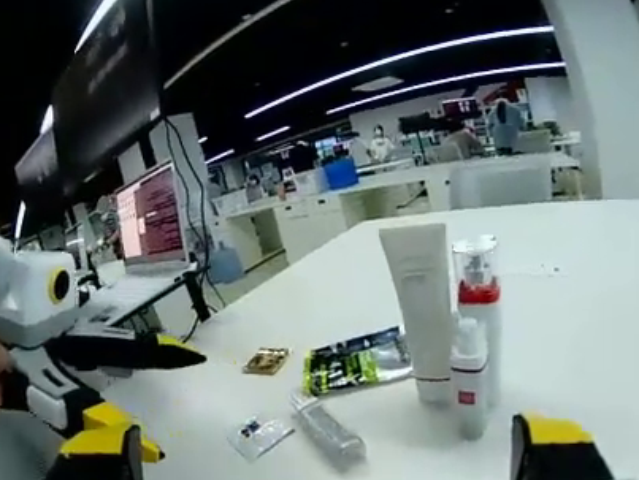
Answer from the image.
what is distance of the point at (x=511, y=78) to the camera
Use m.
About 4.491 m from the camera.
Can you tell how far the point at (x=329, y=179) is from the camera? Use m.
3.209 m.
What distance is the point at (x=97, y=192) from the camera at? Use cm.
Around 423.2 cm.
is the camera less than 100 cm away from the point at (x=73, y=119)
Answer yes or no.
Yes.
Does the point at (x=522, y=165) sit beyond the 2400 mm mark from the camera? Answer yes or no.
No.
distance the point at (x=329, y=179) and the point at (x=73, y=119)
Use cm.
~266.2 cm
